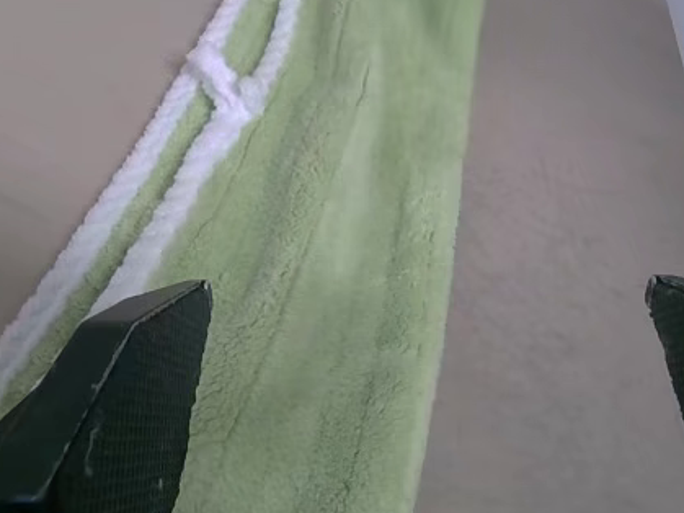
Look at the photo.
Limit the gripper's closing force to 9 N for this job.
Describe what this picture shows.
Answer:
A green towel with a white rope lying along its left side rests on a plain grayish-brown surface, with two dark gripper fingers at the edges of the view.
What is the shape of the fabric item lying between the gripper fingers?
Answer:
A long strip
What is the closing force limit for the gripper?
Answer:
9 N
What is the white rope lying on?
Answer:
The green towel
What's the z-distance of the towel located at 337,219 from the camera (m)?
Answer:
0.230 m.
